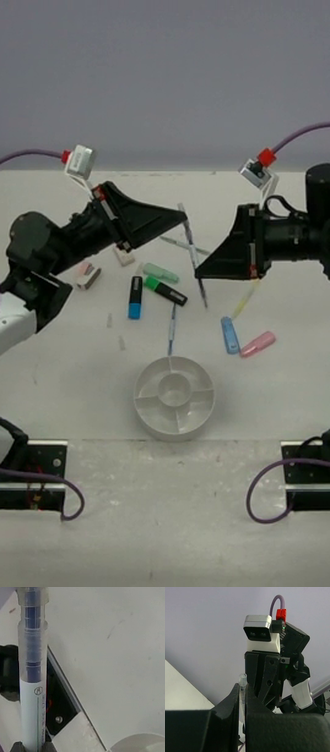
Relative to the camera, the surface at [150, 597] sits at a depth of 57.3 centimeters.
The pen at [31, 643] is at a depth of 11.3 centimeters.
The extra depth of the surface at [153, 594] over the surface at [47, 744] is 44.0 centimeters.
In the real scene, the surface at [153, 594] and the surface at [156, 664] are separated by 12.2 centimeters, point to point.
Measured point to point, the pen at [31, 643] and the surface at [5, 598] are 76.1 centimeters apart.
